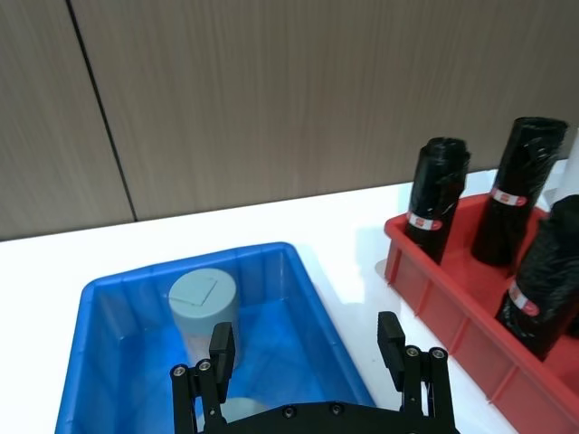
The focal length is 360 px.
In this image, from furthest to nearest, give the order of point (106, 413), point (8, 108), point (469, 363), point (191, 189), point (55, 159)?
point (191, 189)
point (55, 159)
point (8, 108)
point (469, 363)
point (106, 413)

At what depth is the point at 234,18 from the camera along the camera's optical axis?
0.378 meters

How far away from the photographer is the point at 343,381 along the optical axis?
232 mm

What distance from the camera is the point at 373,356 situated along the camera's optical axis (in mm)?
318

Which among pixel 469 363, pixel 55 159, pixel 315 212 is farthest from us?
pixel 315 212

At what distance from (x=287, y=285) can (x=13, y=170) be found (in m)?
0.335

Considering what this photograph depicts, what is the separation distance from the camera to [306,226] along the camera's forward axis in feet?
1.571

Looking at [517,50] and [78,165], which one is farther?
[517,50]

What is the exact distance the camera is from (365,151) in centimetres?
52.0

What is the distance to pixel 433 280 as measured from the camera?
309mm

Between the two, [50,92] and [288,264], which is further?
[50,92]

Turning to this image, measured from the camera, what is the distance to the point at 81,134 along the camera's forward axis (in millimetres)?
396

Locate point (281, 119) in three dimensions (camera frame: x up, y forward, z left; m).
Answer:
(0.118, 0.456, 0.011)

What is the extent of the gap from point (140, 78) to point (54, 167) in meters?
0.147

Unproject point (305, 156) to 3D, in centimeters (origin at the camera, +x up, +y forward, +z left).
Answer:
(7.7, 49.7, -2.0)

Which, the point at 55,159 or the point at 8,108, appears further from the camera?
the point at 55,159

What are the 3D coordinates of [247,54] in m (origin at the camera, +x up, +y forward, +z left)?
(0.178, 0.401, 0.049)

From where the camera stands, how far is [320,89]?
45.0cm

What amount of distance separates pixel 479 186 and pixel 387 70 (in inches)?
10.06

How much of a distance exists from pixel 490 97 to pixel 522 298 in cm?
39.0

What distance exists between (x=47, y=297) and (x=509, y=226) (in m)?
0.492

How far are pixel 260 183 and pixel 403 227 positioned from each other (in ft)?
0.715

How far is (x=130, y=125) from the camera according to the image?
0.407 m
